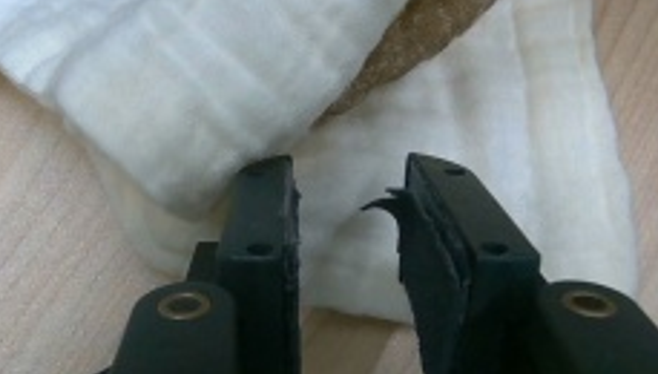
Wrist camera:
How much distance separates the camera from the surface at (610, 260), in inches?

4.8in

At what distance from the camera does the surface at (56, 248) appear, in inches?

4.6in

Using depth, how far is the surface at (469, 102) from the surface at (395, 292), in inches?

1.7in

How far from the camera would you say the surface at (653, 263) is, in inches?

4.8in

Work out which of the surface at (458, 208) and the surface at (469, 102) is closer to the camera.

the surface at (458, 208)

